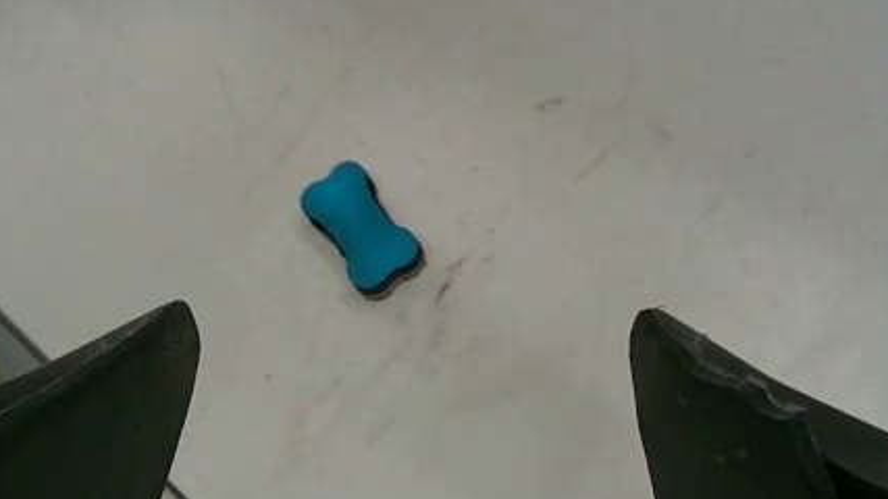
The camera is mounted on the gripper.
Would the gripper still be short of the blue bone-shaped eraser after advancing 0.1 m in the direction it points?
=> Yep.
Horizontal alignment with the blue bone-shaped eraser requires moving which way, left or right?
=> Left.
